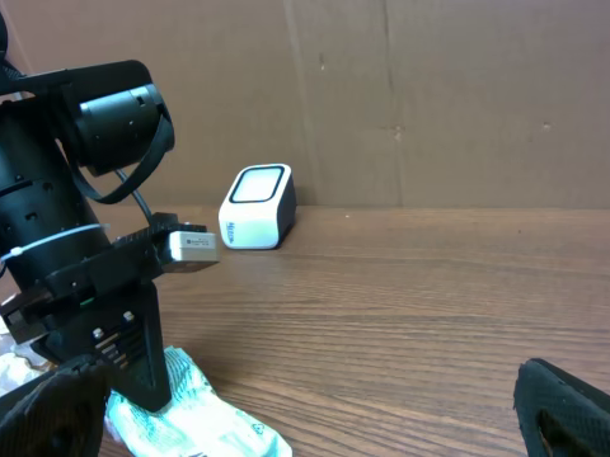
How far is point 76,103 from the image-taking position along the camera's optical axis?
24.4 cm

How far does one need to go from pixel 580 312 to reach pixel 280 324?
281mm

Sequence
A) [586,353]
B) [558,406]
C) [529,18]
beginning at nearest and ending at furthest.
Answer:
1. [558,406]
2. [586,353]
3. [529,18]

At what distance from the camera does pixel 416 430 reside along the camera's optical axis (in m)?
0.286

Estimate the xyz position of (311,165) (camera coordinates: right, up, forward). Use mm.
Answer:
(12, 104, 680)

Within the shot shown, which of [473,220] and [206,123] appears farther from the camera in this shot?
[206,123]

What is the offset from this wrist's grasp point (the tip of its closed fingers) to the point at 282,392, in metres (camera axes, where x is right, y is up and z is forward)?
(-0.021, -0.102, 0.247)

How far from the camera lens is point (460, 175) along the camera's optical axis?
580mm

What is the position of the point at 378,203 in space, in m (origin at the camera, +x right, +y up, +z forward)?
(0.118, 0.040, 0.660)

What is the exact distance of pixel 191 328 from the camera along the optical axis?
44.7 cm

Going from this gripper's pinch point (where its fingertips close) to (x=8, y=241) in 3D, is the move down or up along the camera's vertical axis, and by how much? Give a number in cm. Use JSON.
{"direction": "up", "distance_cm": 2.7}

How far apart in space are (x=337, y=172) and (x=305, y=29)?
0.214m

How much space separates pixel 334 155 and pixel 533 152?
282 millimetres

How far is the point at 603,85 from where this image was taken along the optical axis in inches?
18.12

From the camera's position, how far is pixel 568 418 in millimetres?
75

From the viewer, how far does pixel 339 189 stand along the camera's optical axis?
677mm

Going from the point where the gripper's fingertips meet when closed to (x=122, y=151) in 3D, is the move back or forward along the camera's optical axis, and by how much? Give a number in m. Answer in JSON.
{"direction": "forward", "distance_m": 0.168}

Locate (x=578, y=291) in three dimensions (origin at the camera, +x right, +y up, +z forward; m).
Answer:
(0.264, -0.061, 0.385)

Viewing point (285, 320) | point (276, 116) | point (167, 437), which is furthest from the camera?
point (276, 116)

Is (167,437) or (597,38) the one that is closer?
(167,437)

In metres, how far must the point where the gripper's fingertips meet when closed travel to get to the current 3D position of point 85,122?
0.222

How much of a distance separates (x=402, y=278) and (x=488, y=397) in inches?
6.94

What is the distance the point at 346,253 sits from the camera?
21.16 inches

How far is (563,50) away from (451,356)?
379 mm

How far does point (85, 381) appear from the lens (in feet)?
0.284

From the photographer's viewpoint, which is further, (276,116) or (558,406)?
(276,116)

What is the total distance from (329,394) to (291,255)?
24.8cm
